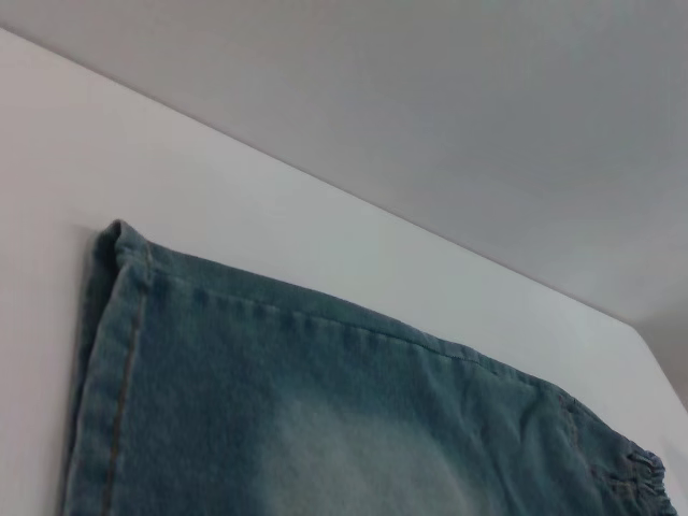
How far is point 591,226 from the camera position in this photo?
0.598m

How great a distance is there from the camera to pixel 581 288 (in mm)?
704

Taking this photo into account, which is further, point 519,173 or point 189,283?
point 519,173

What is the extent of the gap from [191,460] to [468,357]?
24.8 centimetres

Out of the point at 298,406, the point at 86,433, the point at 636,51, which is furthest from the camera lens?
the point at 636,51

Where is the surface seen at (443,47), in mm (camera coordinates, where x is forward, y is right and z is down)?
(386, 62, -125)

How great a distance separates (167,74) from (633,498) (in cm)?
44.8

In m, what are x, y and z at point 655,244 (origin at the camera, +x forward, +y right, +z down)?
(0.655, 0.315, -0.016)

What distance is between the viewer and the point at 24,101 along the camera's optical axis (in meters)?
0.300

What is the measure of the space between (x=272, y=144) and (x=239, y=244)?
9.8 cm

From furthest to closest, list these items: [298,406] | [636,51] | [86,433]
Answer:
1. [636,51]
2. [298,406]
3. [86,433]

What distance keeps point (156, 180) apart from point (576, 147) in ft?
1.043

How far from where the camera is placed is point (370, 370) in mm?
366

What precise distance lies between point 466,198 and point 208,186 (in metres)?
0.233

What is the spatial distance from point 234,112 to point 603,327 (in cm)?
53.2

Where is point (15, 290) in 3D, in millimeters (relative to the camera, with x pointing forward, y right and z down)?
(242, -117, 11)

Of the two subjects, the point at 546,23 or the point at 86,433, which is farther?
the point at 546,23

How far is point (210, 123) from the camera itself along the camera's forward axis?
1.301 ft

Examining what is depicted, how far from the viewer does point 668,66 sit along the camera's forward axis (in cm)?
44.0

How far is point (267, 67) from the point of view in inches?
14.55

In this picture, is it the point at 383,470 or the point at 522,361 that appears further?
the point at 522,361

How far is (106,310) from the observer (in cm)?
25.7

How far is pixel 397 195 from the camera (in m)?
0.495
